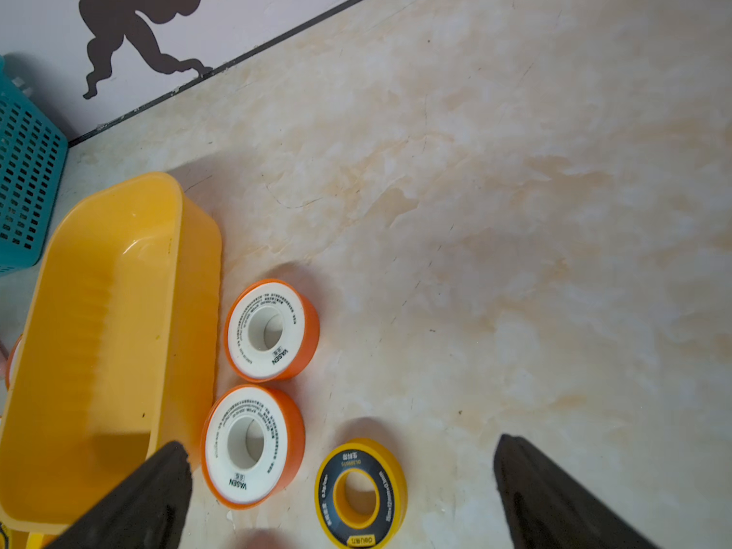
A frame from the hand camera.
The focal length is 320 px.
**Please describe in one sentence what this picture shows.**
The picture shows a pale, marbled surface seen from above a gripper, with a yellow bin, two white-faced orange rolls, a yellow and black roll, and part of a teal perforated basket.

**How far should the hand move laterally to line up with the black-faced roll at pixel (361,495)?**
9 millimeters to the right, more or less.

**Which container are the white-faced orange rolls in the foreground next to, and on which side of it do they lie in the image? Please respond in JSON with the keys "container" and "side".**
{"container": "yellow bin", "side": "right"}

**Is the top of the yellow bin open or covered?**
The top of the yellow bin is open.

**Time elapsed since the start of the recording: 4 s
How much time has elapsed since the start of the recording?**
The elapsed time since the start of the recording is 4 seconds.

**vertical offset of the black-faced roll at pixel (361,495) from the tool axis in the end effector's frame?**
Jog 126 millimeters down.

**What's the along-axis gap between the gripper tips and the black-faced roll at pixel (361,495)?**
About 66 millimeters, forward only.

